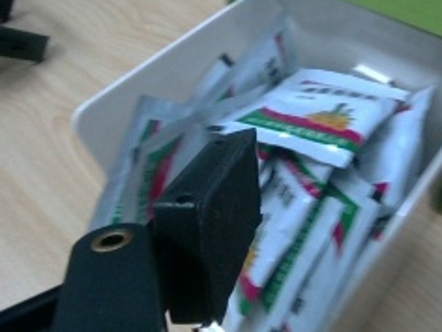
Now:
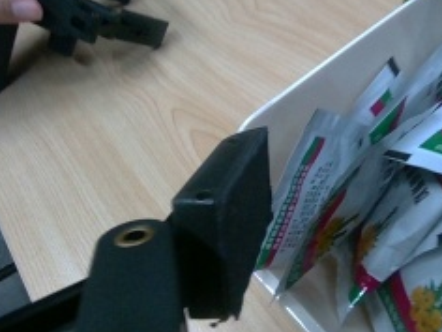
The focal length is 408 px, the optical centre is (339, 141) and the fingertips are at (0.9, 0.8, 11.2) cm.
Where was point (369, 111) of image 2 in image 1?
[206, 98]
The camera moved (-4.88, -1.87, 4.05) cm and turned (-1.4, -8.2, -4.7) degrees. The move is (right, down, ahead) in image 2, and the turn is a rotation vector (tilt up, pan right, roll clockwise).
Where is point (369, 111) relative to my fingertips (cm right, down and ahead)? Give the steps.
Match in image 1: (206, 98)
Lens distortion: small
Corrected for the turn = (206, 98) rotated by (1.4, 8.2, 4.7) degrees = (272, 81)
Parallax in x = 272 - 369 = -97 px
Pixels from centre = 272 - 339 = -67 px
Depth = (focal length × move right - pixels from centre × move ahead) / parallax = (408 × (-4.88) - (-67) × 4.05) / (-97) = (-1991.04 - (-271.35)) / (-97) = -1719.69 / (-97) = 17.7 cm
Right of the camera = (x - centre x) × depth / focal length = (369 - 339) × 17.7 / 408 = 1.3 cm
Down from the camera = (y - centre y) × depth / focal length = (111 - 141) × 17.7 / 408 = -1.3 cm
Offset = (right, down, depth) - fingertips = (1.3, -1.3, 17.7) - (0.9, 0.8, 11.2) = (0.4, -2.1, 6.5) cm
Would closing now pinch that exact spot? no
